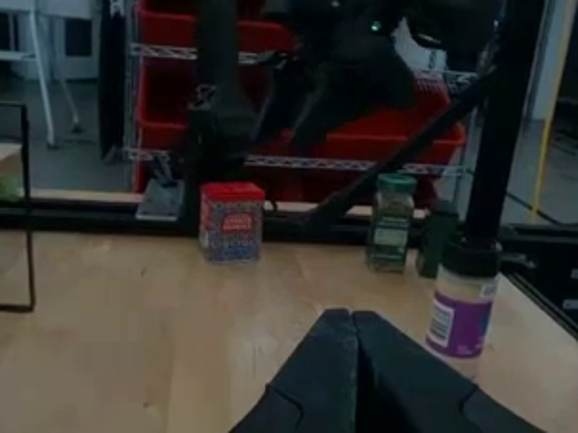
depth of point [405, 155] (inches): 30.0
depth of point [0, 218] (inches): 28.8
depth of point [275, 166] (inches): 82.1
